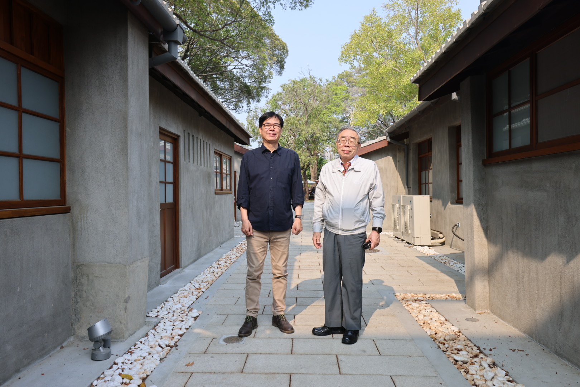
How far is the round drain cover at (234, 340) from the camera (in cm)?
337.1
